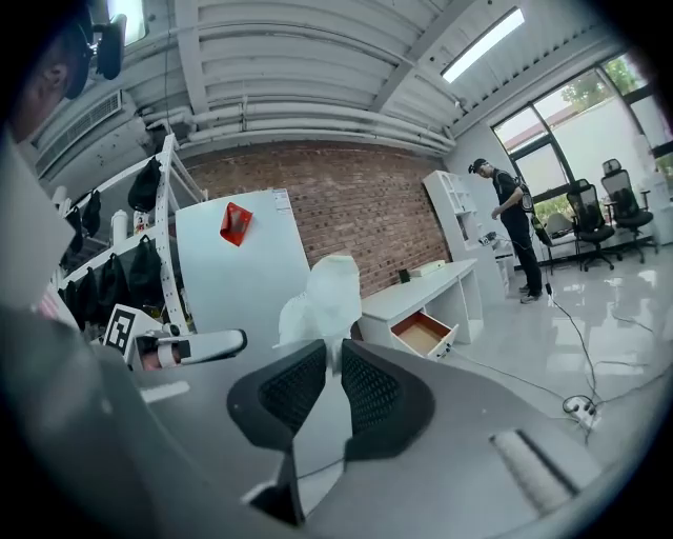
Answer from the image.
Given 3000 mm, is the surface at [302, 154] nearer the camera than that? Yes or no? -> Yes
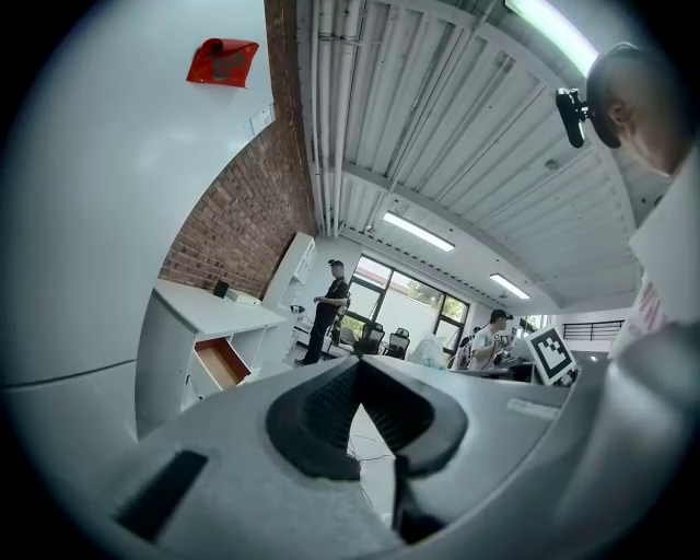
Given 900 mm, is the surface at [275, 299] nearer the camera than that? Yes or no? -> No
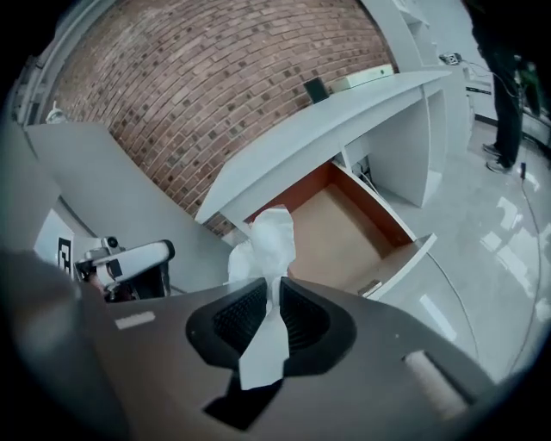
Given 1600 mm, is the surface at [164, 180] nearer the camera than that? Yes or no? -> Yes
